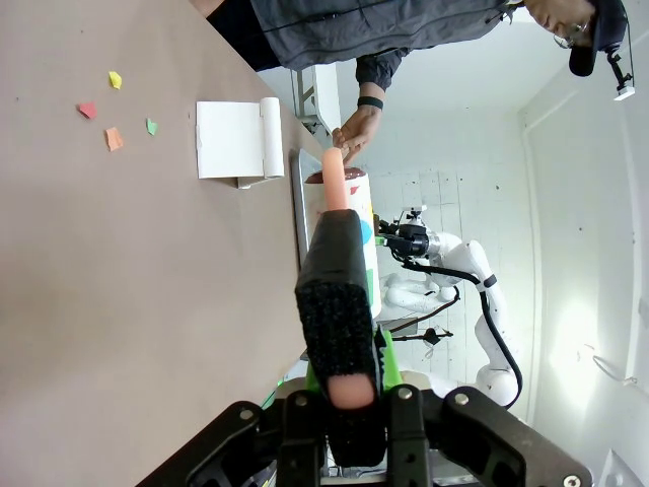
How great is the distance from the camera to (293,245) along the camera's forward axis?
837 millimetres

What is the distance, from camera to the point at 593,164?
246.0cm

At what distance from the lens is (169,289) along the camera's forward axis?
0.361 m

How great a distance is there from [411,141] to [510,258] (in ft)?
6.137

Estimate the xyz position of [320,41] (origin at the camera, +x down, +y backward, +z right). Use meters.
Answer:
(-0.455, -0.660, -0.023)

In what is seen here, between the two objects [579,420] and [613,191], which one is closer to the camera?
[613,191]

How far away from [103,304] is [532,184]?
176.79 inches

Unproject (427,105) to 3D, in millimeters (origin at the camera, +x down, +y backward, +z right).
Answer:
(-1878, -4000, 1137)

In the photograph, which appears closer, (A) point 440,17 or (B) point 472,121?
(A) point 440,17

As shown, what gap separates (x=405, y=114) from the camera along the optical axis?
4.298 m

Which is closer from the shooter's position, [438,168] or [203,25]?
[203,25]

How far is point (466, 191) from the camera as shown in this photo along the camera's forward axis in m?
4.157

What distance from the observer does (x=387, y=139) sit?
14.394 ft

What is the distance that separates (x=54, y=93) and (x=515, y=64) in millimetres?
3609

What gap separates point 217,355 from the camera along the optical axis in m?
0.452

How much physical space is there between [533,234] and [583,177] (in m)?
1.334

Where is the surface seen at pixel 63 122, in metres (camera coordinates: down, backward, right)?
(-0.108, -0.214, -0.207)

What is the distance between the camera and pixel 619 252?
87.61 inches

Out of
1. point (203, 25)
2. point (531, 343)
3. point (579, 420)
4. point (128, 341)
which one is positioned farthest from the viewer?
point (531, 343)

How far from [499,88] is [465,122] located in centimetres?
79.9

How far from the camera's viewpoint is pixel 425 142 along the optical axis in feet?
13.974

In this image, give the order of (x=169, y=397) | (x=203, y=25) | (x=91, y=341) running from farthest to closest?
(x=203, y=25) > (x=169, y=397) > (x=91, y=341)

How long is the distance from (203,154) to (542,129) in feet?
13.163
